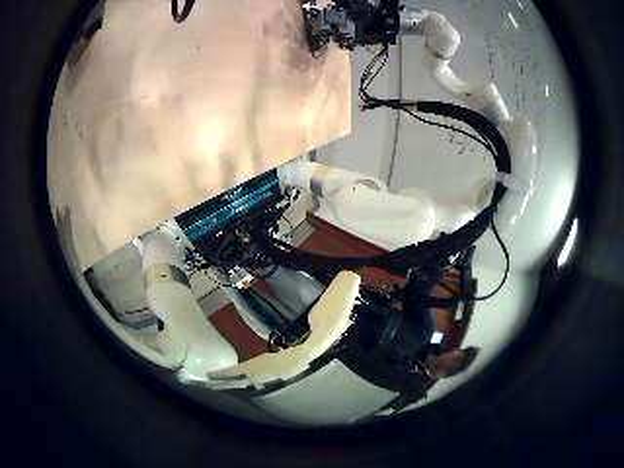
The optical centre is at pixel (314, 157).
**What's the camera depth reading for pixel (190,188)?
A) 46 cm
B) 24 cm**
B)

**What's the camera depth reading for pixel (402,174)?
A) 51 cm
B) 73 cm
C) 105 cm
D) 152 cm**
C)

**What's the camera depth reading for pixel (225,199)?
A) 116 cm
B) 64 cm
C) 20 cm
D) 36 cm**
D)

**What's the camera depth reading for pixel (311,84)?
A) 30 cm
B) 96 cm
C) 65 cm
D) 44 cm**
D)

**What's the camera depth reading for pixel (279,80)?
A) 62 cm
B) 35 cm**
B)

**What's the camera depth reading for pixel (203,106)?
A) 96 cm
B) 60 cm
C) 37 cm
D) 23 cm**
D)

